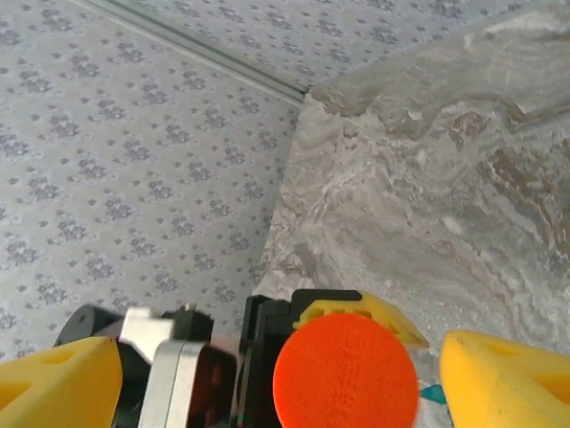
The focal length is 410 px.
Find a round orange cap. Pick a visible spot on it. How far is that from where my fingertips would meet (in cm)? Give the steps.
Where the fingertips would meet: pixel (280, 352), depth ≈ 9.3 cm
Round orange cap: pixel (344, 386), depth ≈ 13.7 cm
Ahead = object depth - fingertip depth = 13.7 - 9.3 = 4.4 cm
Right of the fingertips ≈ 2.2 cm
Down from the fingertips ≈ 2.8 cm
Straight-line distance = √(ahead² + right² + down²) = √(4.4² + 2.2² + 2.8²) = 5.7 cm
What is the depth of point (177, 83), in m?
0.815
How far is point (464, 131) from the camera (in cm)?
49.0
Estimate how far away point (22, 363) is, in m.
0.076
